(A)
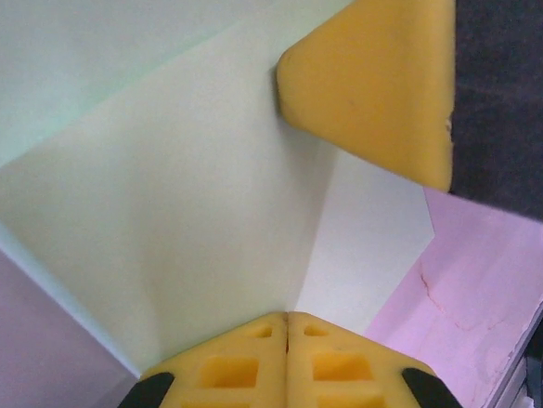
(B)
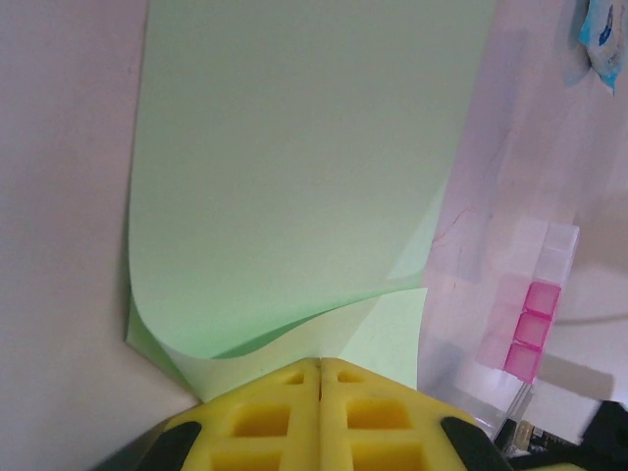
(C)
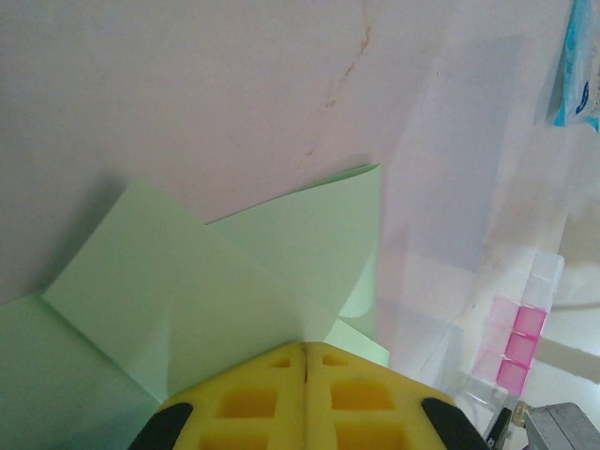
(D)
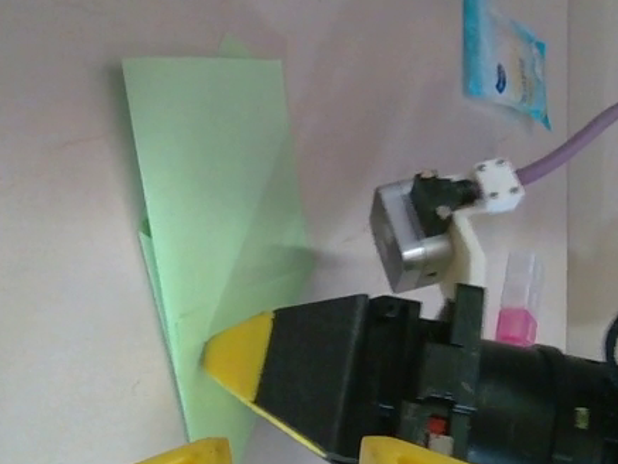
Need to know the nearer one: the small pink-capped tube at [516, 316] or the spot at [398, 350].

the spot at [398, 350]

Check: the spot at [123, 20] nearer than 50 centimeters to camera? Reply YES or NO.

YES

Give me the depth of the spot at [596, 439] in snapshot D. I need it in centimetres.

about 19 centimeters

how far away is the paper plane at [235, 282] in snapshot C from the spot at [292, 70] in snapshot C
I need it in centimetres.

about 4 centimeters

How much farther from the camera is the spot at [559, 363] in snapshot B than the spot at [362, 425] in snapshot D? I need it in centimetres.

41 centimeters

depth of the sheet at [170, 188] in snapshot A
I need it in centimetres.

about 7 centimeters

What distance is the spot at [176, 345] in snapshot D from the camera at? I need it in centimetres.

about 22 centimeters

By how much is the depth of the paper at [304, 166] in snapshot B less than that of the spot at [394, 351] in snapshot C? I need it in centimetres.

7 centimeters

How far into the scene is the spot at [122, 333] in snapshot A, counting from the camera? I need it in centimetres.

about 7 centimeters

